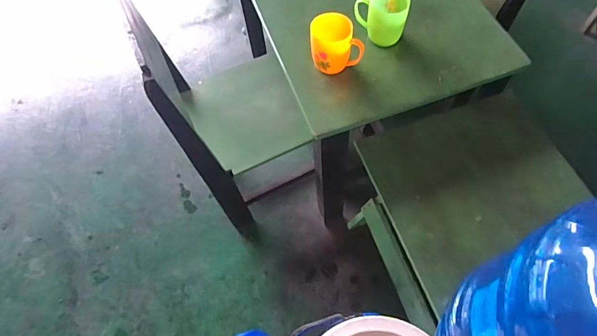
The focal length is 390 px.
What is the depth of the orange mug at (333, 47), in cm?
78.3
